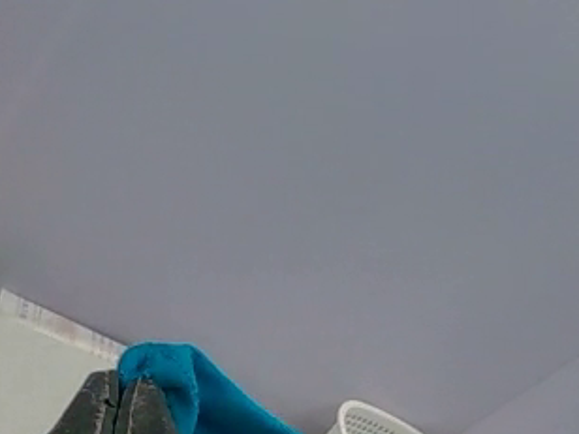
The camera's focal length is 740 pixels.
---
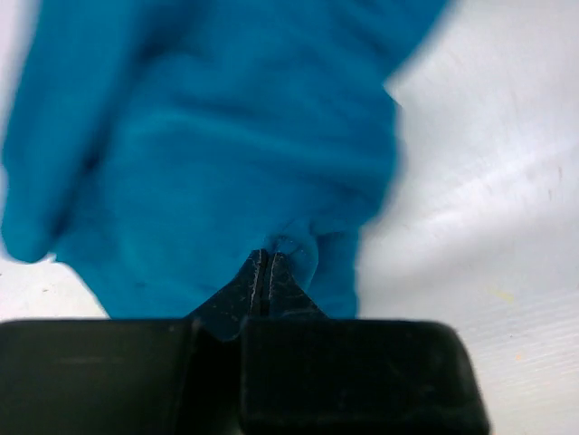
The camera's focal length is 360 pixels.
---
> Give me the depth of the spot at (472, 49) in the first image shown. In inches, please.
The camera is 31.3 inches from the spot at (472, 49) in the first image shown.
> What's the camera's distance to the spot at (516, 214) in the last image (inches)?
Its depth is about 6.9 inches.
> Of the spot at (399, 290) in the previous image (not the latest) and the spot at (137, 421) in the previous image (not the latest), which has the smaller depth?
The spot at (137, 421) in the previous image (not the latest) is the nearer one.
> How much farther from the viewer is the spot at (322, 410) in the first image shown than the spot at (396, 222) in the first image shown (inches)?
7.5 inches behind.
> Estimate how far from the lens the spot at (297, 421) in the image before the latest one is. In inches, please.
The camera is 43.7 inches from the spot at (297, 421) in the image before the latest one.
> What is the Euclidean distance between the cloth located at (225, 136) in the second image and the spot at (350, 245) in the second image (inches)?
approx 3.5 inches
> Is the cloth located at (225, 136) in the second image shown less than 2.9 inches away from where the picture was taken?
no
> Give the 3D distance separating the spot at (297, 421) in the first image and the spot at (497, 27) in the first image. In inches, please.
Around 24.2 inches, point to point.
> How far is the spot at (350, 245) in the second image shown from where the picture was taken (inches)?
Close to 7.8 inches.
